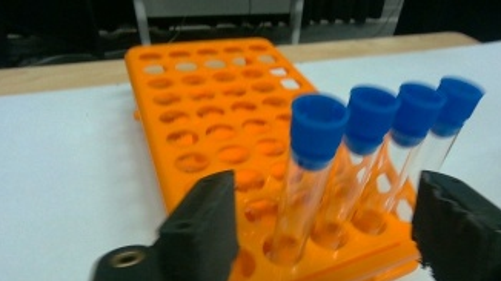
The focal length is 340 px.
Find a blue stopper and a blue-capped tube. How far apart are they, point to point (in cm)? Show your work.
Blue stopper: at (420, 99), depth ≈ 11.7 cm
Blue-capped tube: at (318, 122), depth ≈ 9.6 cm
Gap across the image ≈ 3.9 cm
Depth gap = 11.7 − 9.6 = 2.1 cm
Total distance = √(gap across the image² + depth gap²) = √(3.9² + 2.1²) = 4.4 cm
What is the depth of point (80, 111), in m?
0.277
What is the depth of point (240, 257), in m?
0.143
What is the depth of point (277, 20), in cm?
214.1
